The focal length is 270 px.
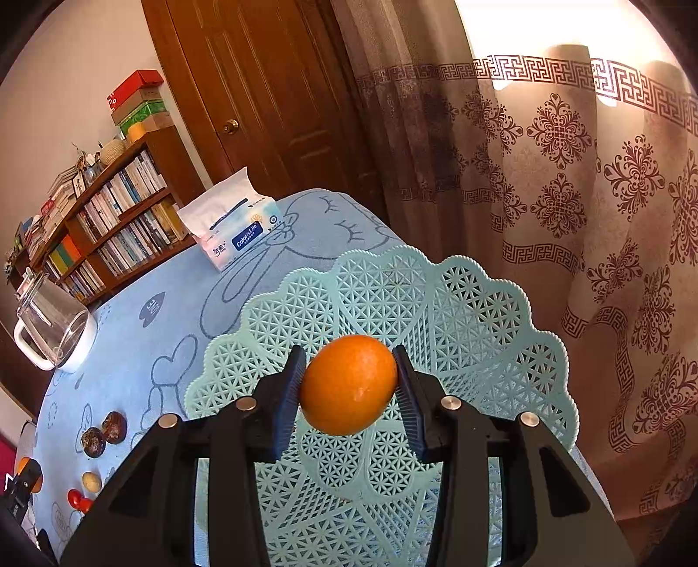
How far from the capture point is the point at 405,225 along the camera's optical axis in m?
0.973

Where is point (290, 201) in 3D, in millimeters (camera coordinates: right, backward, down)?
(-96, -440, -145)

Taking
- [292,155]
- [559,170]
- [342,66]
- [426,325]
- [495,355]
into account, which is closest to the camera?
[495,355]

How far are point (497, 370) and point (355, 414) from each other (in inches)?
3.77

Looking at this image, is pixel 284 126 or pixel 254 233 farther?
pixel 284 126

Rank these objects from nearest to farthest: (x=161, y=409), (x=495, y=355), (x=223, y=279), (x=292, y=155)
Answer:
(x=495, y=355) < (x=161, y=409) < (x=223, y=279) < (x=292, y=155)

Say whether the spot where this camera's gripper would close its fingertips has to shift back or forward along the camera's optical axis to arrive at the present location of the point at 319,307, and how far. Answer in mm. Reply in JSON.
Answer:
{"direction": "forward", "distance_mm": 74}

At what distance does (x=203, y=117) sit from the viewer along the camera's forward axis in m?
0.919

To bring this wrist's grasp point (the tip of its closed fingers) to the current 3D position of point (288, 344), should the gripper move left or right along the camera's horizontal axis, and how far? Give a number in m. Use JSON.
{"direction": "left", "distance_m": 0.044}

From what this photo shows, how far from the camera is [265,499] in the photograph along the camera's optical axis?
0.116 meters

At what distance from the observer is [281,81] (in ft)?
2.892

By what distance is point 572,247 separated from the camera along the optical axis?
422mm

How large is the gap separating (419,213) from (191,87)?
45.40 inches

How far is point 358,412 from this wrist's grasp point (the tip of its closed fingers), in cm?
3.9

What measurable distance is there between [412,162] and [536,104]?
1.604 feet

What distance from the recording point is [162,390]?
222 mm

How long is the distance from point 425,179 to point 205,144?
0.994 meters

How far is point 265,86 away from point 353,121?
0.432 m

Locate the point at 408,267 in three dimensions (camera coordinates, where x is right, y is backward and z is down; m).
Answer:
(0.044, -0.184, -0.013)

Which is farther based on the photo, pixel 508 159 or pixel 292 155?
pixel 292 155

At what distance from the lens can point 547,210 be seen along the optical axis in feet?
1.395

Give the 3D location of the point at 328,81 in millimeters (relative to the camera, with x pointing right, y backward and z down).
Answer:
(-77, -906, -875)

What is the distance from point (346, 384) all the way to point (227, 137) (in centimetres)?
128.0

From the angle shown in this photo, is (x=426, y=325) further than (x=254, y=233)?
No

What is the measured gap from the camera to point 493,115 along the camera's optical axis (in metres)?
0.430

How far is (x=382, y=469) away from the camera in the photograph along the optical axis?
0.131 m

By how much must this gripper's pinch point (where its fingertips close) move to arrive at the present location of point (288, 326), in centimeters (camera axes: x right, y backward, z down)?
(-4.5, -6.9, -0.6)
